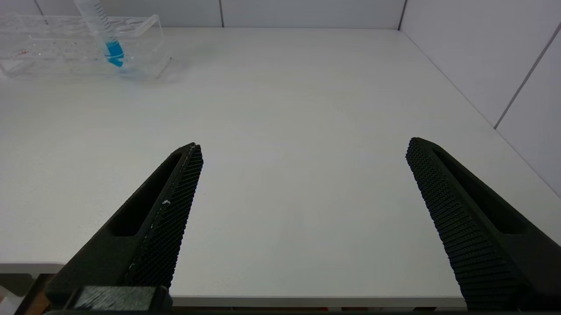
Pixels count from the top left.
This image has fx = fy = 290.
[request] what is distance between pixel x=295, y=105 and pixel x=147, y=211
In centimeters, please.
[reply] 36 cm
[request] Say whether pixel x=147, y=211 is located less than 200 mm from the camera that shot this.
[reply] yep
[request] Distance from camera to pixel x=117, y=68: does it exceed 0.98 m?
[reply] nope
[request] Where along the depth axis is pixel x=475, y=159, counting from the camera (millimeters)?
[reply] 331 mm
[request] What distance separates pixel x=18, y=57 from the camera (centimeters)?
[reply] 50 cm
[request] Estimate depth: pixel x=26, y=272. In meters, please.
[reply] 0.25 m
